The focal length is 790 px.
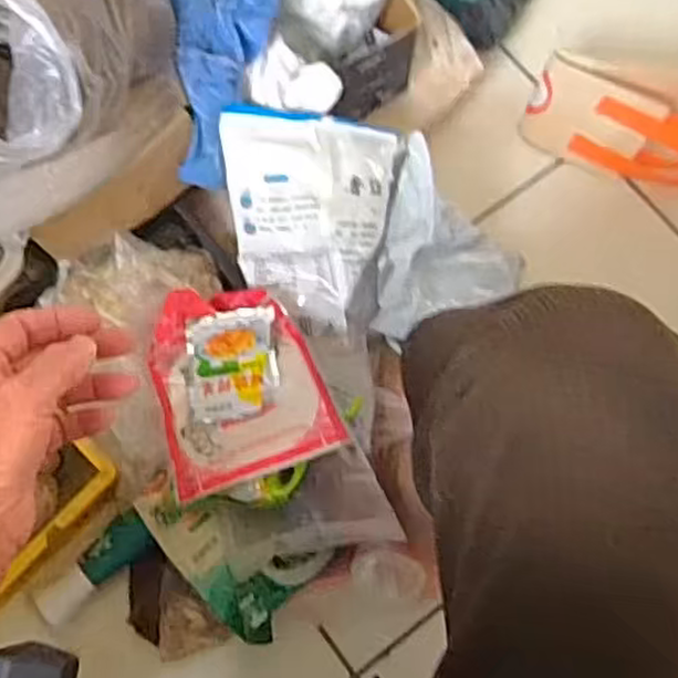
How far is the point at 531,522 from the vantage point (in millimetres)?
405

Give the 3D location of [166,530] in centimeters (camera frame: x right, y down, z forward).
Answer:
(-16.2, 17.9, 73.3)

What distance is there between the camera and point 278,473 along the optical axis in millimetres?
705

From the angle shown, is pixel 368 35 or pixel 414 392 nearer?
pixel 414 392

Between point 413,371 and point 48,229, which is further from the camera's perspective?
point 48,229

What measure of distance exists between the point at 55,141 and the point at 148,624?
1.502ft

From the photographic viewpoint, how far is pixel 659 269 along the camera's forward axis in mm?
988

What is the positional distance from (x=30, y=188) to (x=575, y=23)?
0.741 meters

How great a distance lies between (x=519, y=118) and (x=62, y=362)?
75.6 cm

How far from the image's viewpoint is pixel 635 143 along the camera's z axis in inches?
36.99

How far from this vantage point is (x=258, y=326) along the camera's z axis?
788mm

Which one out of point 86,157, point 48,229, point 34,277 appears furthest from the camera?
point 34,277

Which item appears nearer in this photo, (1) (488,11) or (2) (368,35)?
(2) (368,35)

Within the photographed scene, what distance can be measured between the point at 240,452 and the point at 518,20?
68.4 cm

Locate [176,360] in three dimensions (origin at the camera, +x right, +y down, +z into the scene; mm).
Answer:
(-162, 21, 775)

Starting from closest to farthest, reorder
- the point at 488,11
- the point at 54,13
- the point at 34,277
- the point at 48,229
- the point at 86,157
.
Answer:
the point at 54,13 < the point at 86,157 < the point at 48,229 < the point at 34,277 < the point at 488,11

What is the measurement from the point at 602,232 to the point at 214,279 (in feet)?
1.610

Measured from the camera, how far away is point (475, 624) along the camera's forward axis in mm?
440

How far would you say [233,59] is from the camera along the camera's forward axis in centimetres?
72.9

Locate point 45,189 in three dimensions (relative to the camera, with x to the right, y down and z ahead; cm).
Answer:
(-24.5, -12.5, 64.5)

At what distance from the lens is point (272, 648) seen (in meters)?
0.805

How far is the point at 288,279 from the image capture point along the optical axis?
0.817 meters

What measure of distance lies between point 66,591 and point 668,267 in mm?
773
